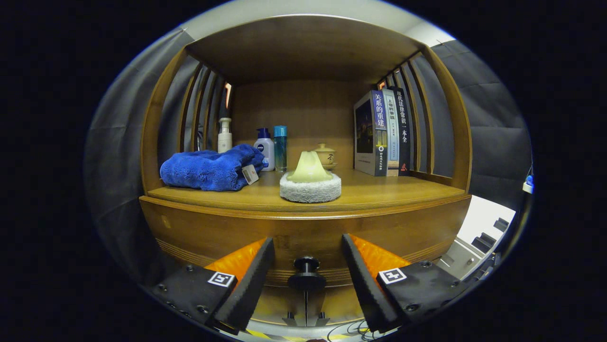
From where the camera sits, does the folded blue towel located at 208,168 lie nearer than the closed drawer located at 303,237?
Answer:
no
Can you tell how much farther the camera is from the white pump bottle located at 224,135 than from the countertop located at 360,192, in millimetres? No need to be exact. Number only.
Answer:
194
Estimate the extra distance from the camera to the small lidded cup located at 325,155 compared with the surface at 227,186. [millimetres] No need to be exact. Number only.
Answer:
223
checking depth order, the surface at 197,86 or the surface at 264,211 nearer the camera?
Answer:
surface at 264,211
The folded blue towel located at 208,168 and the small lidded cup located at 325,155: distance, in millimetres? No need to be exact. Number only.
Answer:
308
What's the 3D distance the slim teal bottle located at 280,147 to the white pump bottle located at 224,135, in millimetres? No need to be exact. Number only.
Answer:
179
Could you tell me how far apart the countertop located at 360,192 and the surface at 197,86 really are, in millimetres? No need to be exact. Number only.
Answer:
465
